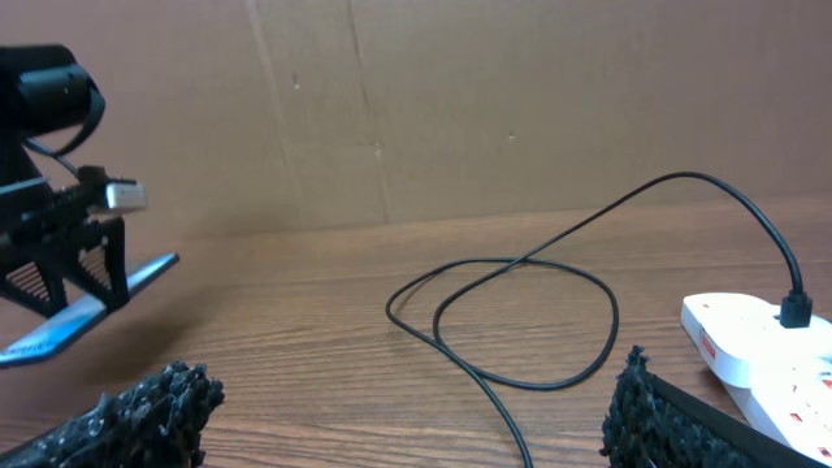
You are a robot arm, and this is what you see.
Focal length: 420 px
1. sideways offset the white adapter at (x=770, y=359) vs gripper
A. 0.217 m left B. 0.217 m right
B
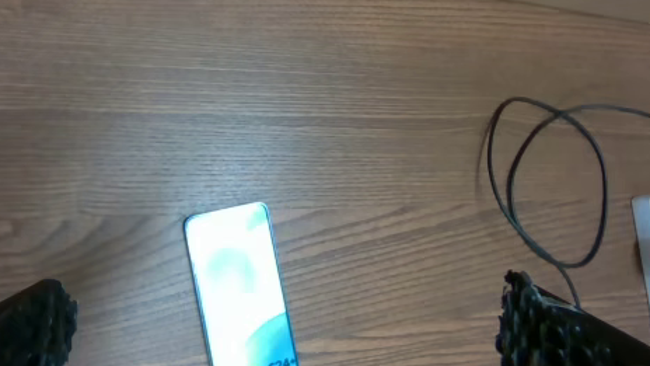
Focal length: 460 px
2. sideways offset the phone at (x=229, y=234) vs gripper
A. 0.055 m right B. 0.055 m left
B
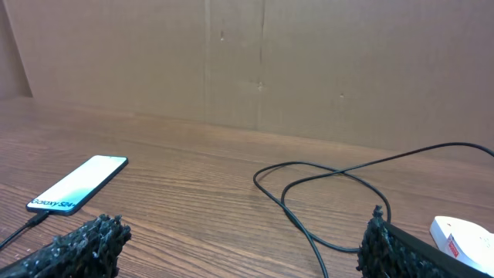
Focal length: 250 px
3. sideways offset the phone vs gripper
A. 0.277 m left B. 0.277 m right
A
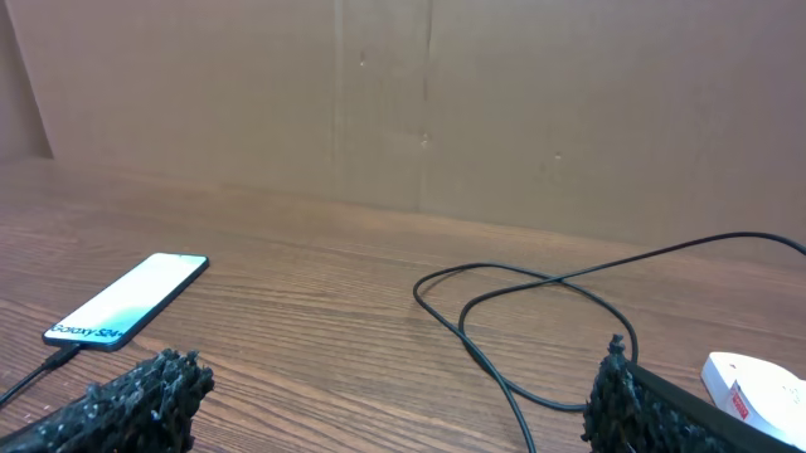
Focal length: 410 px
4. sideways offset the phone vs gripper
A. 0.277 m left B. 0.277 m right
A
